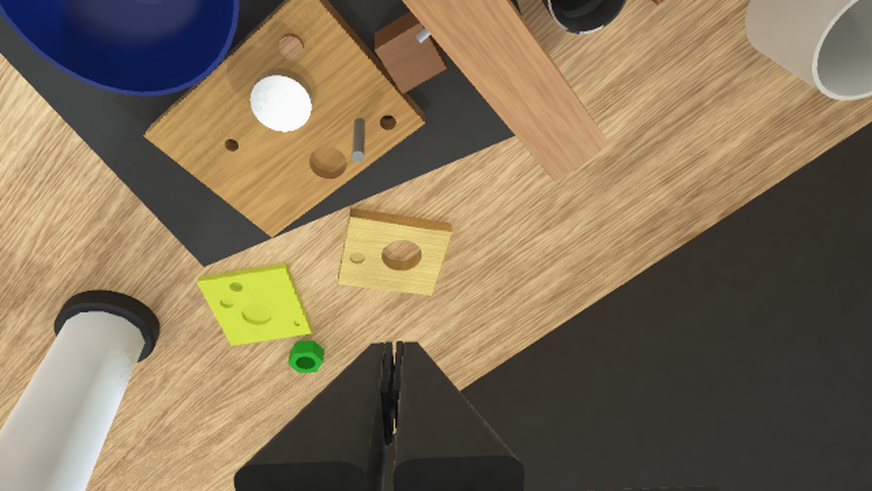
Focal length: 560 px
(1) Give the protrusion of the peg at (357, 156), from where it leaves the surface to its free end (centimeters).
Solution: 5.2
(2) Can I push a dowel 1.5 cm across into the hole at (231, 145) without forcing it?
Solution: No.
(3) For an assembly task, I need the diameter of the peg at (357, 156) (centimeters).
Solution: 0.9
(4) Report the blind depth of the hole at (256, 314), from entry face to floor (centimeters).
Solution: 0.5
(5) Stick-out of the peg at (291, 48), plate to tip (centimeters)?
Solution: 0.7
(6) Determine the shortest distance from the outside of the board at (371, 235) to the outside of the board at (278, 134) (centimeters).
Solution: 2.9
